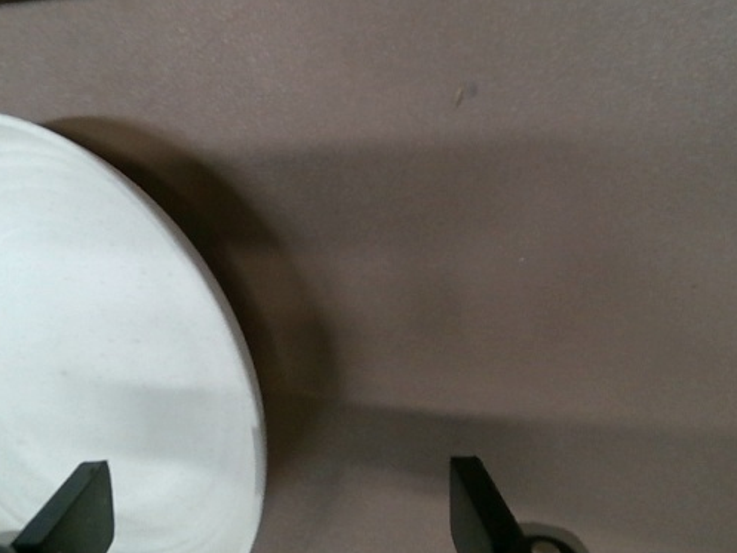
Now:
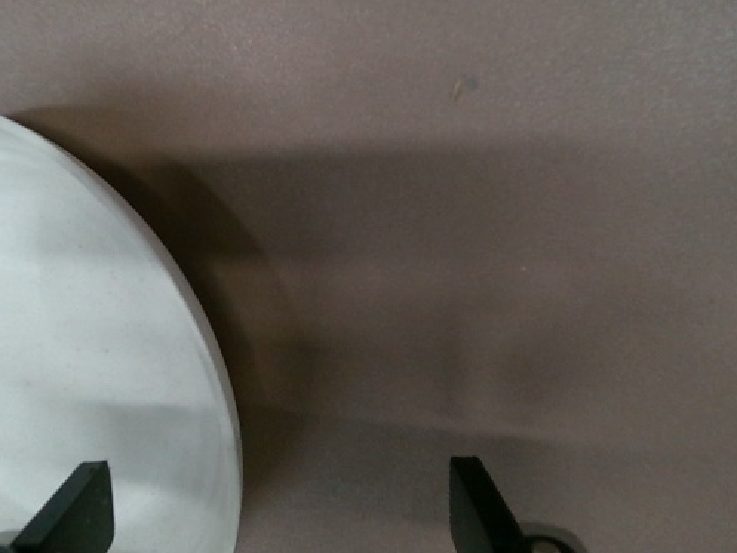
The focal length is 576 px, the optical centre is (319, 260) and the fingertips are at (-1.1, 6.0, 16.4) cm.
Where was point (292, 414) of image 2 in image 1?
[313, 397]
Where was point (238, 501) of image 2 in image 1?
[262, 480]
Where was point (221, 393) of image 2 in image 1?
[245, 379]
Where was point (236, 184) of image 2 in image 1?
[256, 184]
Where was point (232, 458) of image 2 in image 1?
[256, 439]
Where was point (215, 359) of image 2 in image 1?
[240, 347]
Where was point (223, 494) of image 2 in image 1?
[248, 473]
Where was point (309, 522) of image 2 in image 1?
[328, 496]
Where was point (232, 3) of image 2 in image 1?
[250, 19]
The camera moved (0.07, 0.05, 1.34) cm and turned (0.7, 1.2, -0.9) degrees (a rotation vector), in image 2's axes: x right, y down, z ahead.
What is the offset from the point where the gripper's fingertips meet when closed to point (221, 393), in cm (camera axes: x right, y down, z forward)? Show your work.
In image 1: (245, 379)
Lens distortion: small
Corrected for the turn = (245, 379) rotated by (-0.7, -1.2, 0.9) degrees = (231, 385)
Parallax in x = 231 - 221 = 10 px
Pixels from centre = 231 - 319 = -88 px
Depth = (focal length · move right - pixels from centre · move ahead) / parallax = (576 · 0.07 - (-88) · 1.34) / 10 = (40.32 - (-117.92)) / 10 = 158.24 / 10 = 15.8 cm
Right of the camera = (x - centre x) · depth / focal length = (221 - 319) · 15.8 / 576 = -2.7 cm
Down from the camera = (y - centre y) · depth / focal length = (393 - 260) · 15.8 / 576 = 3.6 cm
Offset = (right, down, depth) - fingertips = (-2.7, 3.6, 15.8) - (-1.1, 6.0, 16.4) = (-1.6, -2.4, -0.6) cm
Between the fingers? no
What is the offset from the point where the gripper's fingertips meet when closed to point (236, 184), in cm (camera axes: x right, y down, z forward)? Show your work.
In image 1: (256, 184)
Lens distortion: small
Corrected for the turn = (256, 184) rotated by (-0.7, -1.2, 0.9) degrees = (245, 190)
Parallax in x = 245 - 236 = 9 px, too small to triangulate
Depth ≈ 16.1 cm
Right of the camera = (x - centre x) · depth / focal length = (236 - 319) · 16.1 / 576 = -2.3 cm
Down from the camera = (y - centre y) · depth / focal length = (184 - 260) · 16.1 / 576 = -2.1 cm
Offset = (right, down, depth) - fingertips = (-2.3, -2.1, 16.1) - (-1.1, 6.0, 16.4) = (-1.2, -8.1, -0.3) cm
Between the fingers? no
